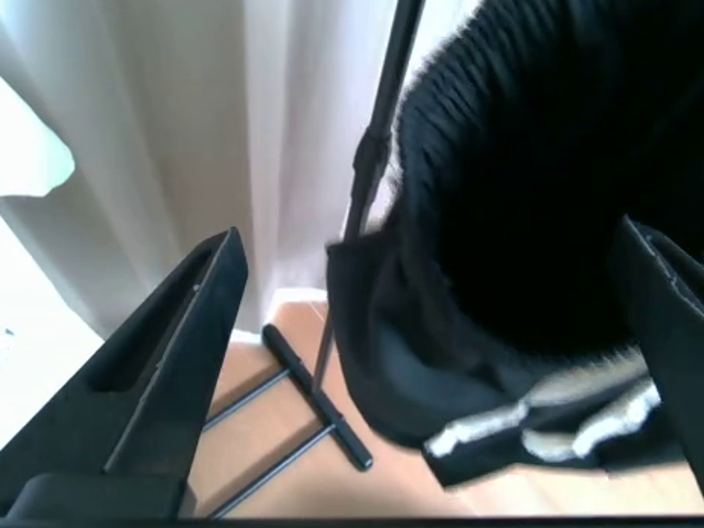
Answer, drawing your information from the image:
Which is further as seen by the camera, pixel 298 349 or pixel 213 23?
pixel 298 349

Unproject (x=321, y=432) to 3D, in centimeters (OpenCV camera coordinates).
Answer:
(-6.7, 37.7, 111.7)

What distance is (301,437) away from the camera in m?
1.104

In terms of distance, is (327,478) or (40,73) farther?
(327,478)

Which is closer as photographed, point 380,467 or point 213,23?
point 213,23

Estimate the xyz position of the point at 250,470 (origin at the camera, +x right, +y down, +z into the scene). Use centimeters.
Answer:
(-21.2, 43.3, 105.4)

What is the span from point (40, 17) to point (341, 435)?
94.9 centimetres

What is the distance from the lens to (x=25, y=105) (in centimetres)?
41.0

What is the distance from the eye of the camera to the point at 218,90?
572 mm

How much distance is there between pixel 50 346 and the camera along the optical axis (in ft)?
1.567

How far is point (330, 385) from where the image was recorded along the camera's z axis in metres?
1.184

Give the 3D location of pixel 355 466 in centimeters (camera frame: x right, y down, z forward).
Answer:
(0.7, 44.8, 109.9)

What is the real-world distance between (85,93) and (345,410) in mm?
876

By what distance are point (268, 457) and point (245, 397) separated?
0.138 meters

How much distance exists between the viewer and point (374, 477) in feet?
3.592

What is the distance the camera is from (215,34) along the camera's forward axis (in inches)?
20.01

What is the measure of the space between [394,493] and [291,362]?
14.62 inches

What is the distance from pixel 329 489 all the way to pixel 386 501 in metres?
0.128

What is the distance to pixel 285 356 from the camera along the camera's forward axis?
118.1 cm

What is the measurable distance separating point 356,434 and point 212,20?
906 mm

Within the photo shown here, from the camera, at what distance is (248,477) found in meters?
1.049
